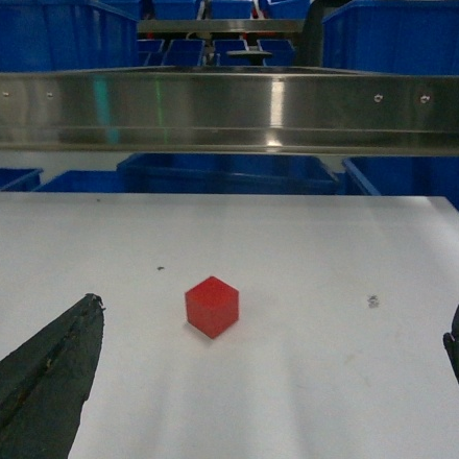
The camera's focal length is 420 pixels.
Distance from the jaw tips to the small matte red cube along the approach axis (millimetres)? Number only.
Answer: 195
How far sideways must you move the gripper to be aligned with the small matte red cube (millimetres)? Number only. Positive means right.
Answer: -36
